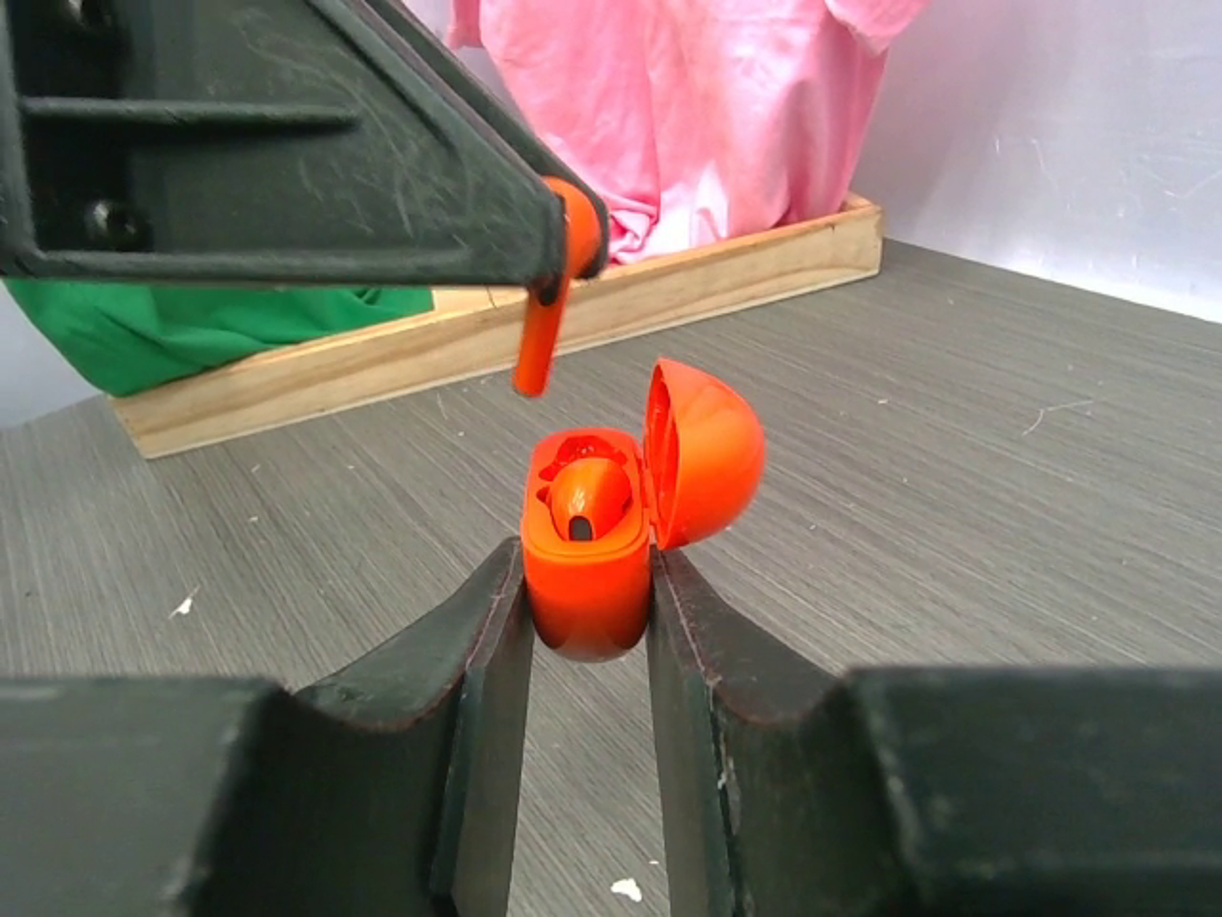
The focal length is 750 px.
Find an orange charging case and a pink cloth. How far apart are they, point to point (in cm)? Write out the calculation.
Orange charging case: pixel (608, 495), depth: about 11.8 cm
Pink cloth: pixel (715, 115), depth: about 54.0 cm
Gap across the image: about 27.1 cm
Depth gap = 54.0 - 11.8 = 42.2 cm
Straight-line distance = sqrt(gap across the image^2 + depth gap^2) = sqrt(27.1^2 + 42.2^2) = 50.2 cm
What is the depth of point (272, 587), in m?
0.399
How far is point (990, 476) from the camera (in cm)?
39.3
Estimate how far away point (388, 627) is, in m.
0.365
